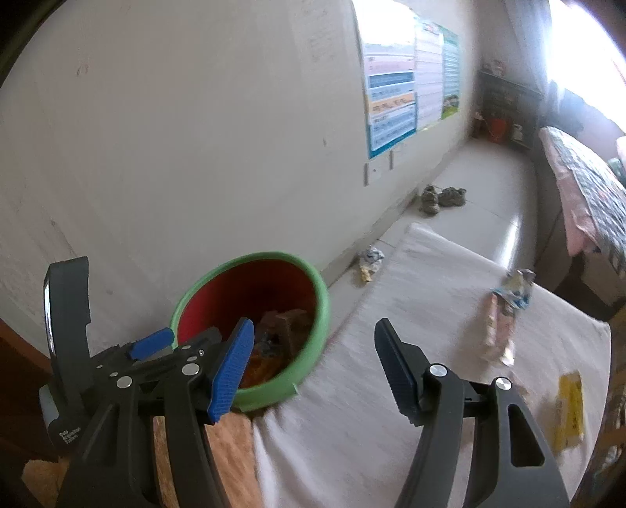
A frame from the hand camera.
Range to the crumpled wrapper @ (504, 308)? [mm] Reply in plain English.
Its depth is about 257 mm.
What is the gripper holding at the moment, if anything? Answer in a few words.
Nothing
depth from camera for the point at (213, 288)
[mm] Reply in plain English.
398 mm or so.
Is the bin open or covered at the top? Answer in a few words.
Open at the top
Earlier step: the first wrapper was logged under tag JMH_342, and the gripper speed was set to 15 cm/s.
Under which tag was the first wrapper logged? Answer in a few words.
JMH_342
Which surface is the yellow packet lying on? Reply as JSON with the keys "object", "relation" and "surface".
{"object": "yellow packet", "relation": "on", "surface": "white cloth"}
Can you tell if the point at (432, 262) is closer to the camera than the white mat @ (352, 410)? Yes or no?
no
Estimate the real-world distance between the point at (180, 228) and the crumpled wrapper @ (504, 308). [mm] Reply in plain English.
Close to 556 mm.
